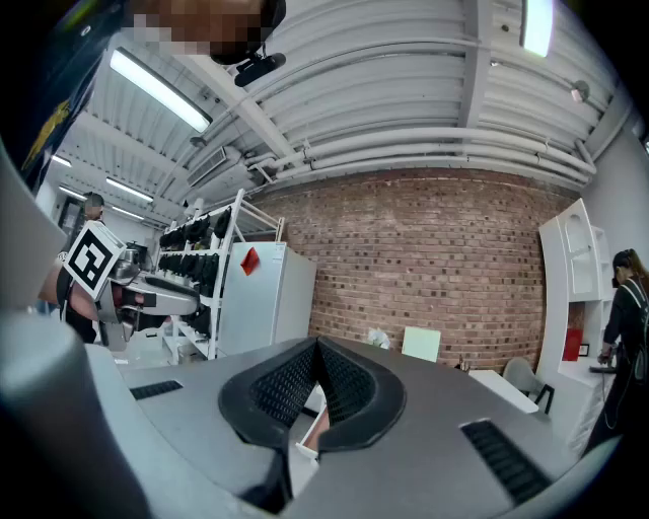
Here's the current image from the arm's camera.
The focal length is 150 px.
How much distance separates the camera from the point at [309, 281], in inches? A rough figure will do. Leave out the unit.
50
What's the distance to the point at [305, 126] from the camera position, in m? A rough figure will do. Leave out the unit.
1.34
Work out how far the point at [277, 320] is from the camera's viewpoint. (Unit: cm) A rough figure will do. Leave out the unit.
86
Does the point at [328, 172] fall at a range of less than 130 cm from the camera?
No
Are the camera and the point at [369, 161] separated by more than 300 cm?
No
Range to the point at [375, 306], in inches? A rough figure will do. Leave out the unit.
46
